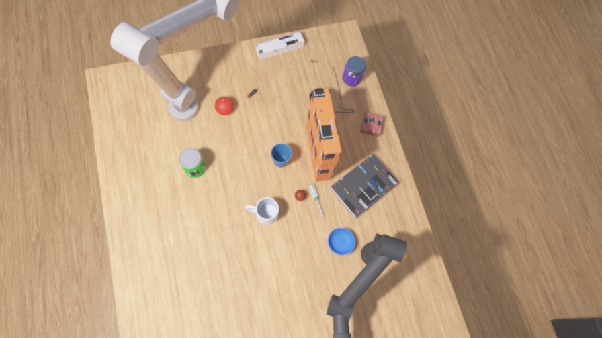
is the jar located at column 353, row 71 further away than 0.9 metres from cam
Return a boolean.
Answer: true
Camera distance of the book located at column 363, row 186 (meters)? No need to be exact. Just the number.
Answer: 1.6
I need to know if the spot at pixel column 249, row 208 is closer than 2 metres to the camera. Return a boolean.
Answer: true
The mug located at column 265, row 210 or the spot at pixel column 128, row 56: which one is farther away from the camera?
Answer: mug located at column 265, row 210
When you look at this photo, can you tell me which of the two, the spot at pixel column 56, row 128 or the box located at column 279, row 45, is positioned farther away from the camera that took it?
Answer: spot at pixel column 56, row 128
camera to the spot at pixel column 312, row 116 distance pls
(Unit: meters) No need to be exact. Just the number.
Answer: 1.5
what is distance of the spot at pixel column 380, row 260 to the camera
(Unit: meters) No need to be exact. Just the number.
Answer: 1.2
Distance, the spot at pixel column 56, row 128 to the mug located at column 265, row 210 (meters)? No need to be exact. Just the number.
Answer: 1.5
